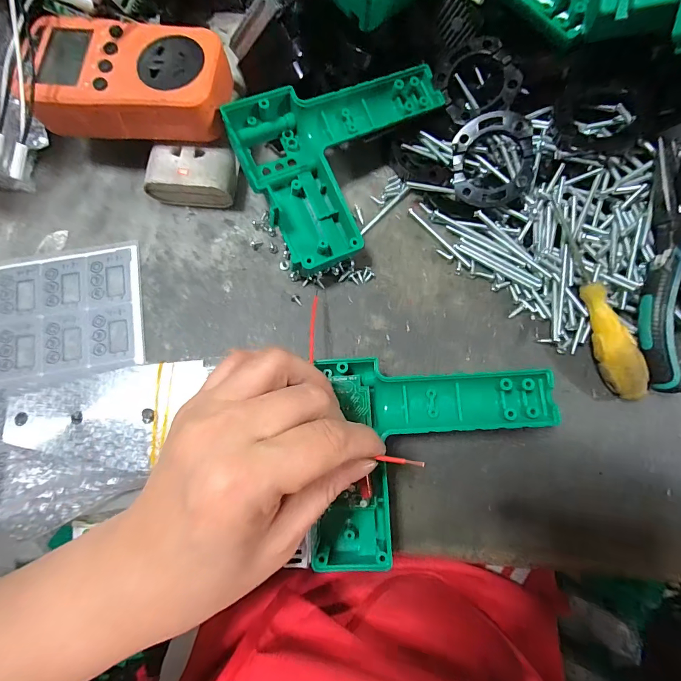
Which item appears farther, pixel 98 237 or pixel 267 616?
pixel 98 237

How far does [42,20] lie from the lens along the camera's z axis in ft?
0.748

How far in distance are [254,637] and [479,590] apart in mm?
240

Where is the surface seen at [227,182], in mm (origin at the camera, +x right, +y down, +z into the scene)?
(-80, -111, 249)

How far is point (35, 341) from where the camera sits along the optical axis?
0.801ft

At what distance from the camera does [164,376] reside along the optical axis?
0.216m

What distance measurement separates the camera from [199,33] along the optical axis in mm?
224

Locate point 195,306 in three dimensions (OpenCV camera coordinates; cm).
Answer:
(-10.4, -2.4, 25.2)

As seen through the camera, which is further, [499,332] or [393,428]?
[499,332]

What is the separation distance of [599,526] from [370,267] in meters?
0.221

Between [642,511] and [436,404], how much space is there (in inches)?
5.75

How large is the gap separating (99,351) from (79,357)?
1.4 centimetres

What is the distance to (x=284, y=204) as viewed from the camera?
250 mm

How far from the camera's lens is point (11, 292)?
25.2cm

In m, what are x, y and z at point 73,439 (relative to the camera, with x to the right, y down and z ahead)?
(-0.162, 0.060, 0.212)

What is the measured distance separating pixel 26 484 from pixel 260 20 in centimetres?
33.3

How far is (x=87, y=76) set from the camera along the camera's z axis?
22.0 centimetres

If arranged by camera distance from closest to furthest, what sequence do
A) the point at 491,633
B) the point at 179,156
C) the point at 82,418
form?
1. the point at 82,418
2. the point at 179,156
3. the point at 491,633

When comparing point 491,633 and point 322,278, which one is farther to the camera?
point 491,633

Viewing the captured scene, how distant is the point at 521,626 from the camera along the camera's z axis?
1.076 ft

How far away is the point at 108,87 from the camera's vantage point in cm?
21.9

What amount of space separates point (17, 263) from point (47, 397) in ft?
0.375

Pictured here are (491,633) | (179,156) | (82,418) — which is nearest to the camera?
(82,418)
